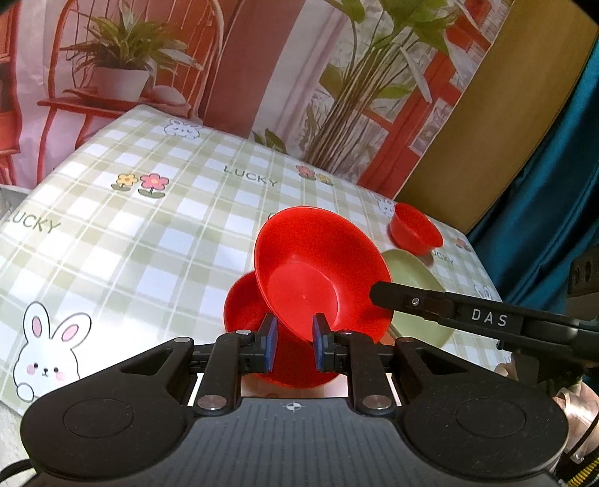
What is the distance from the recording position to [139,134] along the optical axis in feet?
1.288

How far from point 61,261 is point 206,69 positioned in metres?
0.446

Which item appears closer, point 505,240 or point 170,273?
point 170,273

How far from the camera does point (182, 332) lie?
20.9cm

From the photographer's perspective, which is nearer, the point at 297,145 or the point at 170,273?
the point at 170,273

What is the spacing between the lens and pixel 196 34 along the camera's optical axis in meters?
0.379

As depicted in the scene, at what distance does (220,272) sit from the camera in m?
0.273

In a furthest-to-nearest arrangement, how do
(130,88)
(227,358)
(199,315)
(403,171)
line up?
1. (403,171)
2. (130,88)
3. (199,315)
4. (227,358)

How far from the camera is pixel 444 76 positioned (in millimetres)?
434

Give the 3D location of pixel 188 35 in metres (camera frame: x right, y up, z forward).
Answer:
(-0.202, 0.403, 0.379)

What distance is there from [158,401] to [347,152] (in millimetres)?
607

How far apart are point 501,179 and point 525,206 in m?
0.101

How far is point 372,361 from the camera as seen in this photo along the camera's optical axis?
7.8 cm

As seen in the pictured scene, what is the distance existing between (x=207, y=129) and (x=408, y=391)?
21.72 inches

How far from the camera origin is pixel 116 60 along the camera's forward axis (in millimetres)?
378

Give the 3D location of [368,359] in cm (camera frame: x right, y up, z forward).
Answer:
(2.2, -3.4, 8.0)

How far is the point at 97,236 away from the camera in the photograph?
23.2 cm
